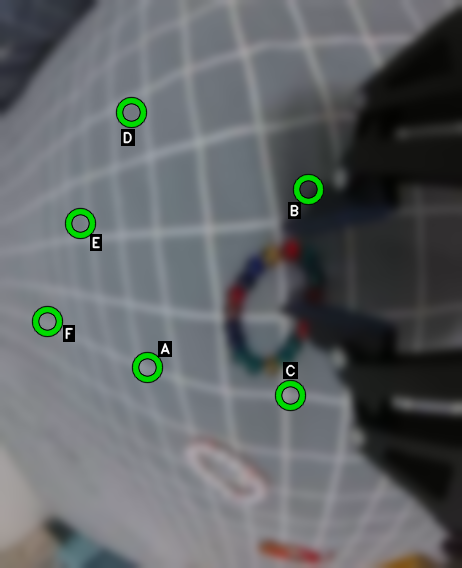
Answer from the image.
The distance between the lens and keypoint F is 26.2 cm.
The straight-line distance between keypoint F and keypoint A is 17.7 cm.
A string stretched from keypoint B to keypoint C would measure 11.3 cm.
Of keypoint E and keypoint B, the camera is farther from keypoint E.
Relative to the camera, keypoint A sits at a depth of 18.7 cm.
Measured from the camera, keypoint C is 14.1 cm away.
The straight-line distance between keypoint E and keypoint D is 10.1 cm.
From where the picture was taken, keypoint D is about 14.4 cm away.
